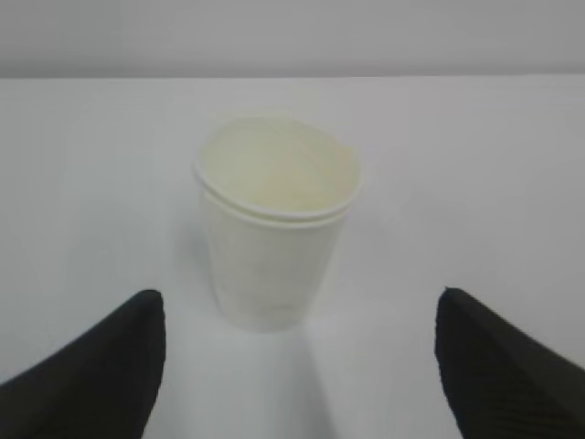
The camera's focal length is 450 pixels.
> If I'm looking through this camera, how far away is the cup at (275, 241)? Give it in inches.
about 7.0 in
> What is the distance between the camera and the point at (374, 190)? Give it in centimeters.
about 33.1 cm
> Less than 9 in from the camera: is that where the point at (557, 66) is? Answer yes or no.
no
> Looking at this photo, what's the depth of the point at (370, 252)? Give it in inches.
about 11.1 in
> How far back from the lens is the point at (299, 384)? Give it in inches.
about 8.3 in
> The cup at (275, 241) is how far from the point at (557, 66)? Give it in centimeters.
about 52.6 cm
